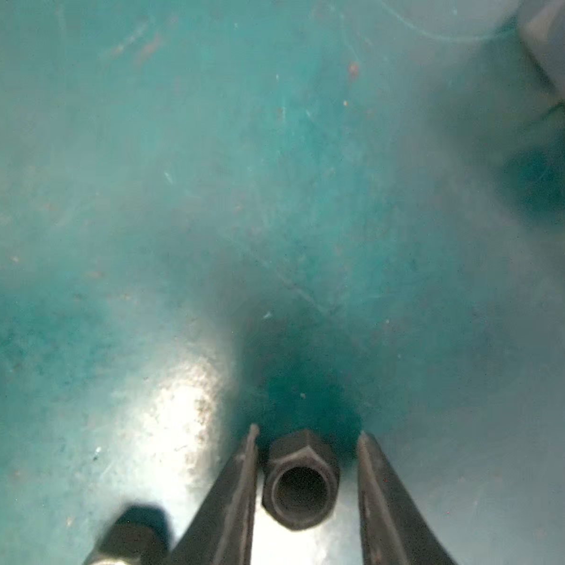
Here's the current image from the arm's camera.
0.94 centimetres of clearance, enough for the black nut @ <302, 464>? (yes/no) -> No
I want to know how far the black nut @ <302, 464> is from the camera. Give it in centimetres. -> It's about 8.6 centimetres away.
